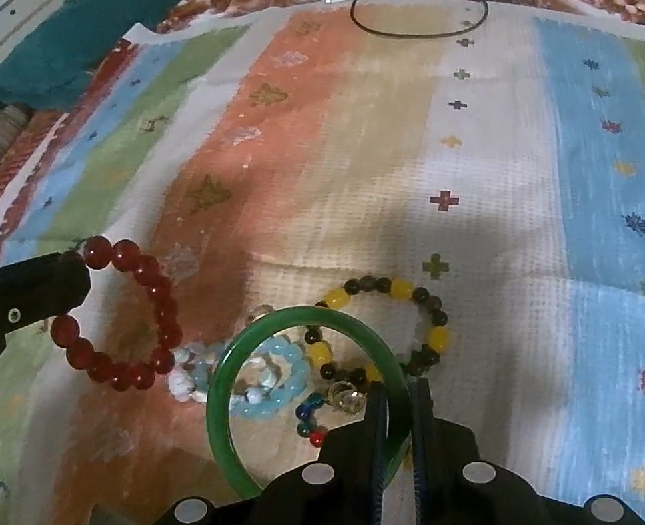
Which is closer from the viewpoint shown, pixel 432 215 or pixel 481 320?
pixel 481 320

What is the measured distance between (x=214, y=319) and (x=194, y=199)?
0.117 meters

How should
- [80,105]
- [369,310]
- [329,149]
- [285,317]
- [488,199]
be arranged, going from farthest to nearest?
[80,105]
[329,149]
[488,199]
[369,310]
[285,317]

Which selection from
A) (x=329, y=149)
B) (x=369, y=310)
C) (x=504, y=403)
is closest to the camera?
(x=504, y=403)

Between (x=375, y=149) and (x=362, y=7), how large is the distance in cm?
29.5

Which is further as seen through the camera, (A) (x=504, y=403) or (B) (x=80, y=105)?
(B) (x=80, y=105)

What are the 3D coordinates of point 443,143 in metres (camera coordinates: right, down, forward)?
(0.091, -0.095, 0.302)

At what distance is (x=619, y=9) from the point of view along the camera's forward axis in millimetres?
396

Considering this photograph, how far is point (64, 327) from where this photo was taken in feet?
0.459

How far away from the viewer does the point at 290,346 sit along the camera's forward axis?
0.795 ft

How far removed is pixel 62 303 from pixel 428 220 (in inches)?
8.60

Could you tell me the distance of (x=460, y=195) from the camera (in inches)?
10.62

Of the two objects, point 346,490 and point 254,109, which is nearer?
point 346,490

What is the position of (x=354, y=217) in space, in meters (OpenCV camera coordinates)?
(0.022, -0.031, 0.282)

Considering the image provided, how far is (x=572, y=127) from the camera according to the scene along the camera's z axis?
0.284 meters

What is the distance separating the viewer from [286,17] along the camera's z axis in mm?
502

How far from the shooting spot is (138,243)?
319mm

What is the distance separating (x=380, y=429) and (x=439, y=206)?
204 mm

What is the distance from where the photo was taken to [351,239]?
0.894 feet

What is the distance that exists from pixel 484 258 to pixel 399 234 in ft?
0.190

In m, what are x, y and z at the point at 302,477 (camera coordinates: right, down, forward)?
(-0.005, 0.042, 0.074)

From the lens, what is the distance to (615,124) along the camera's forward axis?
0.911ft

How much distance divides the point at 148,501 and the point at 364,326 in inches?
7.47
